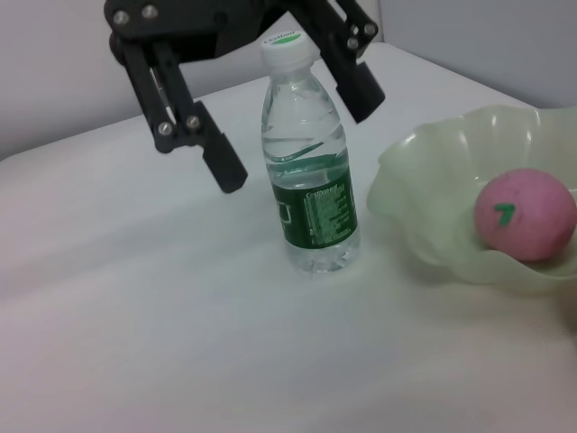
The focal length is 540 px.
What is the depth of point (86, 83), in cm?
78.3
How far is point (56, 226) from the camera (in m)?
0.567
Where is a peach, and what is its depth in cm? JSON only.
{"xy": [526, 214], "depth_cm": 36.4}
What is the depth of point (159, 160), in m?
0.655
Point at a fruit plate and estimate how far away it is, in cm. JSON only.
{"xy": [452, 194], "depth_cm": 46.5}
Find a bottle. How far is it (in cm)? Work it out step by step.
Location: (311, 163)
Edges: (285, 33), (325, 272)
Span in pixels = sqrt((325 - 285)^2 + (272 - 33)^2) = 242 px
Real span ≈ 17.8 cm
Depth = focal length * real span / span in pixels = 540 * 17.8 / 242 = 39.7 cm
